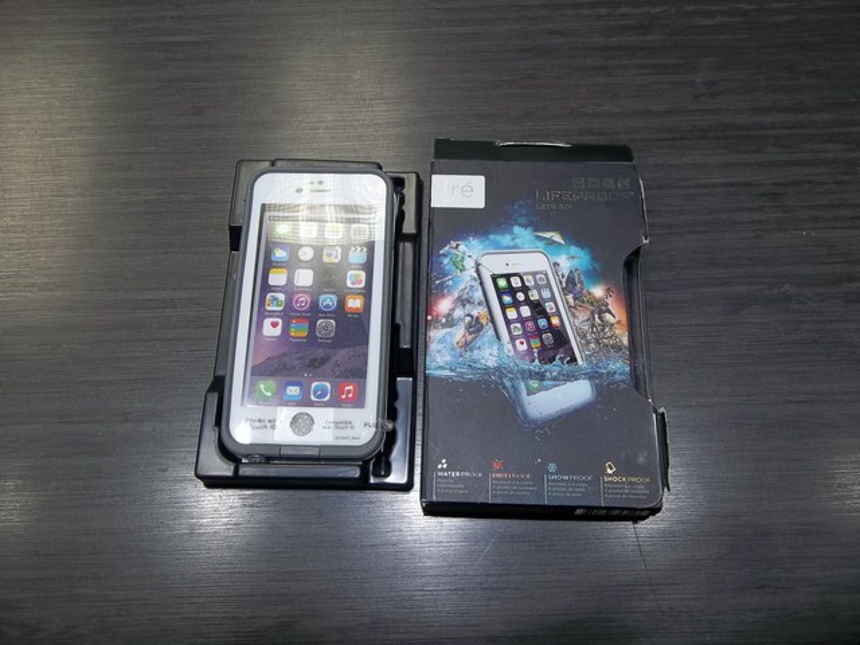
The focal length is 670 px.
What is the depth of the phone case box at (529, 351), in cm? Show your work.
Opposite edges: (550, 142), (543, 518)
Actual span ≈ 18.5 cm
Apparent span = sqrt((550 - 543)^2 + (518 - 142)^2) = 376 px
Depth = focal length * actual span / apparent span = 670 * 18.5 / 376 = 33.0 cm
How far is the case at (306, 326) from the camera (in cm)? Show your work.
Opposite edges: (312, 160), (304, 487)
Actual span ≈ 16.3 cm
Apparent span = sqrt((312 - 304)^2 + (487 - 160)^2) = 327 px
Depth = focal length * actual span / apparent span = 670 * 16.3 / 327 = 33.4 cm
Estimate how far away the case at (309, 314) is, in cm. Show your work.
Opposite edges: (317, 165), (307, 459)
Actual span ≈ 14.4 cm
Apparent span = sqrt((317 - 307)^2 + (459 - 165)^2) = 294 px
Depth = focal length * actual span / apparent span = 670 * 14.4 / 294 = 32.8 cm
